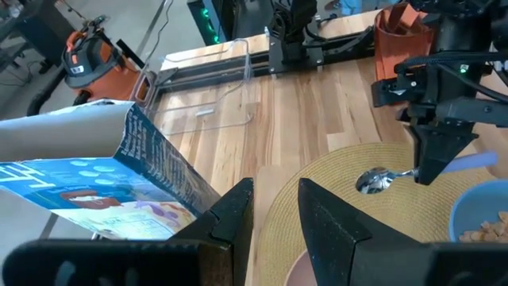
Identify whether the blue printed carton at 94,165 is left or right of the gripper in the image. Should be left.
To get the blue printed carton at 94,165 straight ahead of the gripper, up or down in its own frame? Shift down.
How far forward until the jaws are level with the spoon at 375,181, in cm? Roughly 21.1 centimetres ahead of the tips.
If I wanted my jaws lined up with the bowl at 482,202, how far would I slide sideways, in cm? Should be 27.2 centimetres to the right.
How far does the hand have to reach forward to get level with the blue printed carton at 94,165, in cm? I'd say 11.2 centimetres.
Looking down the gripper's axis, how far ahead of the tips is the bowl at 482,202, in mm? Approximately 179 millimetres.
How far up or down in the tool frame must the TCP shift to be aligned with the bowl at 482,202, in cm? The gripper's vertical error to the bowl at 482,202, expressed in its own frame, is 12.0 centimetres down.
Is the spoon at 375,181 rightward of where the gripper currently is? yes
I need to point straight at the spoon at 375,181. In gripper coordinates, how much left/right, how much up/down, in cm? Move 14.9 centimetres to the right and 10.9 centimetres down.
